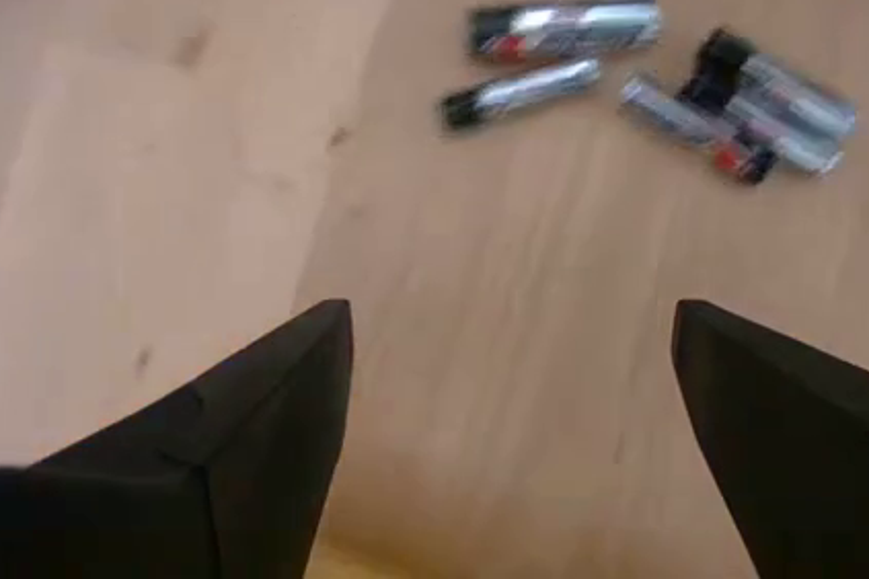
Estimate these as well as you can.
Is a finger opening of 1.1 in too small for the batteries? nope
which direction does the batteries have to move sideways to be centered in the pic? left
